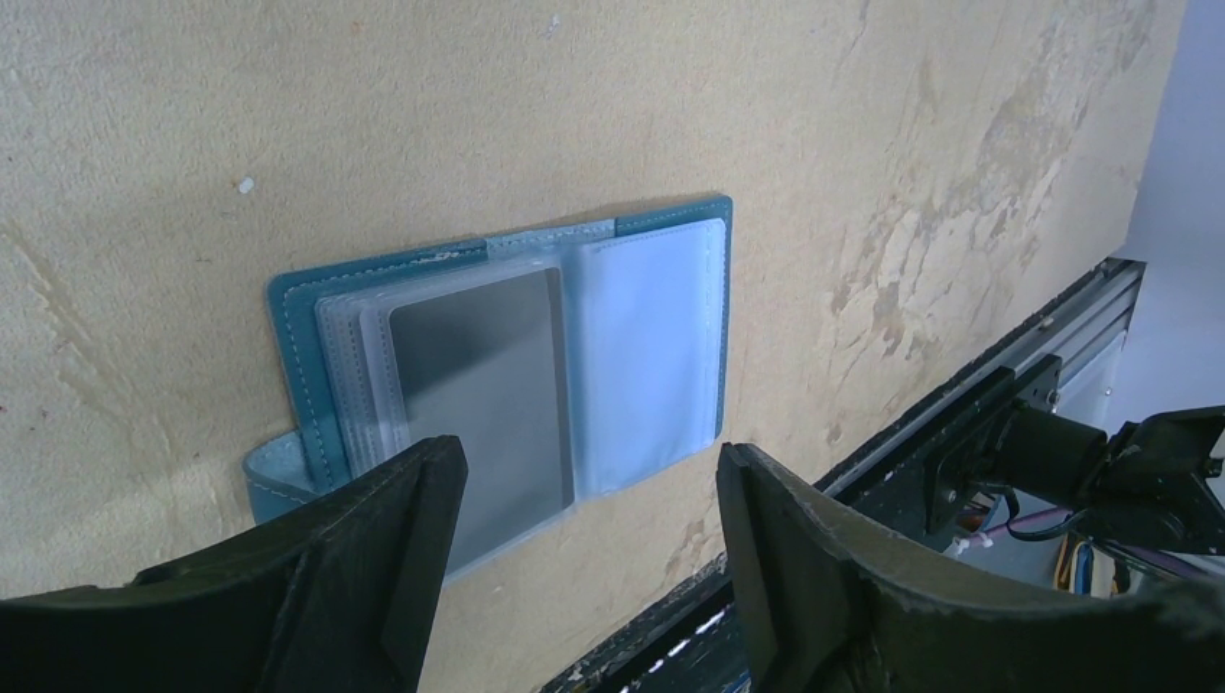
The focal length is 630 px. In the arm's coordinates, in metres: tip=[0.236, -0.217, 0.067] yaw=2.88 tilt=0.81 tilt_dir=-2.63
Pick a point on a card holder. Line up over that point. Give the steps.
Card holder: pixel (533, 340)
Spot straight below the gripper: (502, 395)
Error right in the image ~ 0.012 m
Error up in the image ~ 0.015 m
Image right, in the arm's axes = (cos(yaw), sin(yaw)) = (cos(2.88), sin(2.88)) = (-0.966, 0.259)
Image up, in the arm's axes = (-sin(yaw), cos(yaw)) = (-0.259, -0.966)
Move = error right * image right + error up * image up = 0.012 * (-0.966, 0.259) + 0.015 * (-0.259, -0.966) = (-0.015, -0.011) m
Target = tip + move = (0.236, -0.217) + (-0.015, -0.011) = (0.221, -0.228) m
Length of the move = sqrt((-0.015)**2 + (-0.011)**2) = 0.019 m
Lined up before moving (within 0.02 m)? 0.019 < 0.02, so yes
